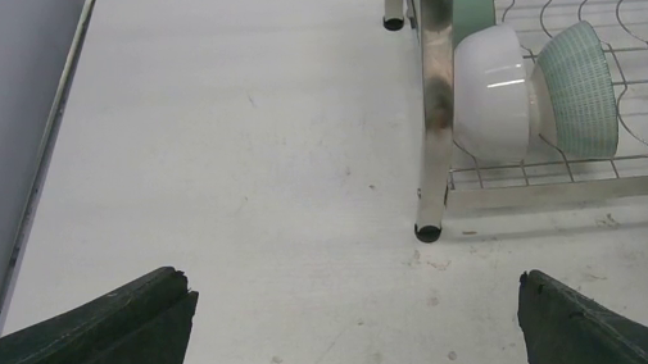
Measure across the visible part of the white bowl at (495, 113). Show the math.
Physical size ≈ 10.1 cm
Opposite edges: (495, 26), (495, 162)
Size in the image = 162 - 26 = 136 px
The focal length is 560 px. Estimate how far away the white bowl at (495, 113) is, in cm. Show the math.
Distance = focal length * physical size / size in the image = 560 * 10.1 / 136 = 41.6 cm
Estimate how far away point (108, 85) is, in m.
0.579
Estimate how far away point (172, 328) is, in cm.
13.4
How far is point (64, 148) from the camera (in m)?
0.540
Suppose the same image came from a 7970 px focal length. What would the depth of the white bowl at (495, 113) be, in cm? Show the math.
Distance = focal length * physical size / size in the image = 7970 * 10.1 / 136 = 591.9 cm
